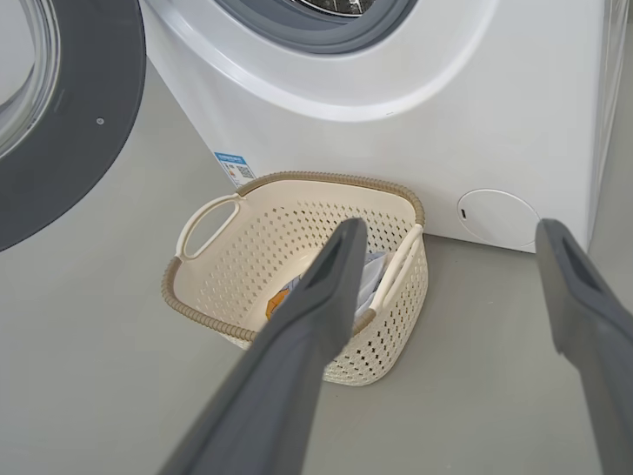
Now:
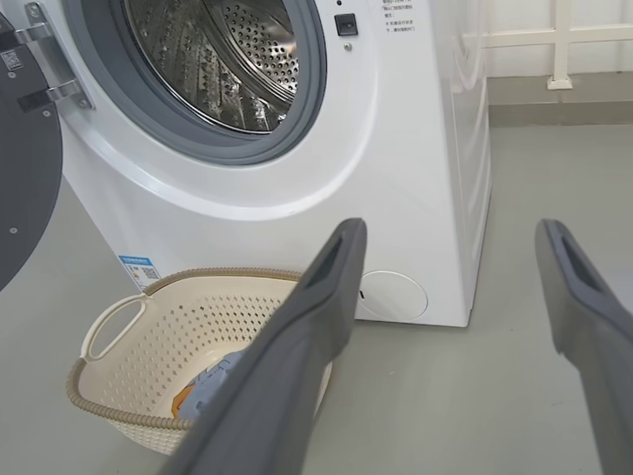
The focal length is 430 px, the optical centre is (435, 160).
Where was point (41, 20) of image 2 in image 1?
out of view
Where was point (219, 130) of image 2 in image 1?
[307, 12]
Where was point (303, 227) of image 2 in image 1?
[399, 132]
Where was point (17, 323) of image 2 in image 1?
[132, 209]
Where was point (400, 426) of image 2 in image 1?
[504, 362]
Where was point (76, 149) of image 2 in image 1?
[157, 30]
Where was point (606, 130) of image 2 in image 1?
out of view
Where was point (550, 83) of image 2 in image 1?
out of view
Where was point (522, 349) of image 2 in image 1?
out of view
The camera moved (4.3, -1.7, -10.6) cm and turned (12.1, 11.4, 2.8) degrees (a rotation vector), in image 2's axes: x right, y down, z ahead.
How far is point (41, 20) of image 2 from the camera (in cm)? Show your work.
In image 1: out of view, so can't triangulate
Estimated depth ≈ 49.7 cm
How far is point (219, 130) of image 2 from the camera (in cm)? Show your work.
In image 1: (307, 12)
Lens distortion: small
Corrected for the turn = (307, 12) rotated by (-12.1, -11.4, -2.8) degrees = (210, 109)
Shift in y = 109 − 130 = -21 px
Pixels from centre = 109 − 160 = -51 px
Depth = (focal length × move down − pixels from centre × move ahead) / shift = (430 × (-1.7) − (-51) × (-10.6)) / (-21) = (-731 − 540.6) / (-21) = -1271.6 / (-21) = 60.6 cm
